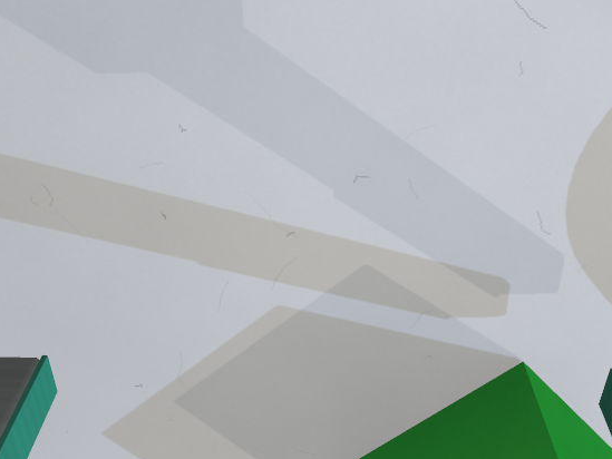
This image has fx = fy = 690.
> Estimate the camera's range to the spot at pixel 219,140. Reply in plain English.
I'd say 122 mm.
> Estimate the camera's range to the spot at pixel 429,184. Reply in plain English.
I'd say 126 mm.
> Estimate the camera's range to the spot at pixel 448,303. Reply in plain English.
I'd say 141 mm.
> Estimate the camera's range to the spot at pixel 353,50. Reply in plain English.
I'd say 112 mm.
> Estimate the camera's range to the spot at pixel 28,275. Reply in plain English.
I'd say 139 mm.
> Estimate the camera's range to the spot at pixel 271,166. Reply in plain English.
I'd say 124 mm.
